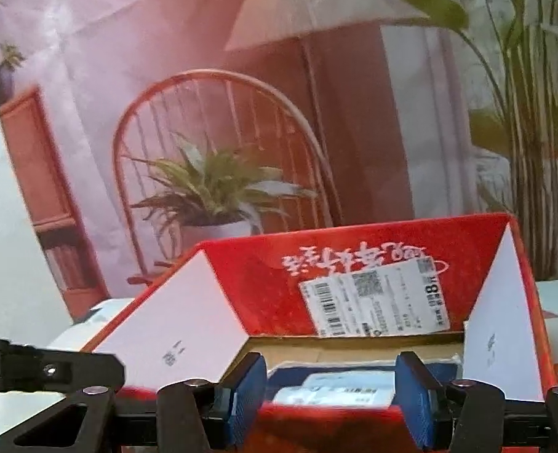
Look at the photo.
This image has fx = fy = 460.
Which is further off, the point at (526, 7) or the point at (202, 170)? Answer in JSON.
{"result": "point at (202, 170)"}
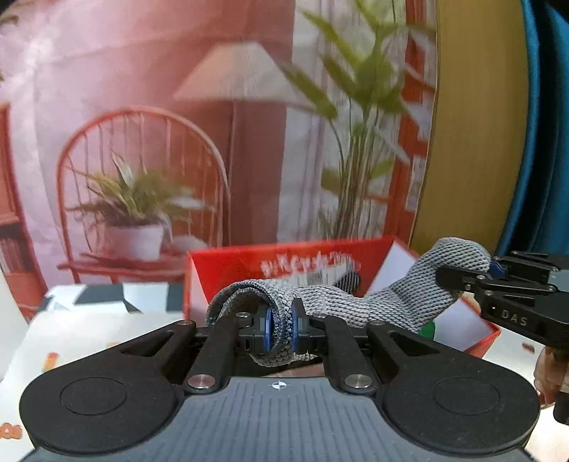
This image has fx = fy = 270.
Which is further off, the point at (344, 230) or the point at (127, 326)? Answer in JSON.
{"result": "point at (344, 230)"}
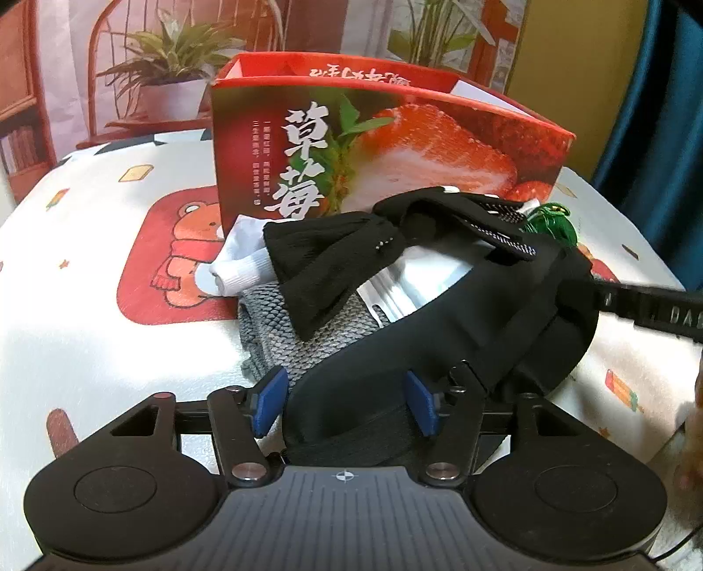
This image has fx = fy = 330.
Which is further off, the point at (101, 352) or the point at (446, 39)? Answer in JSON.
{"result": "point at (446, 39)"}
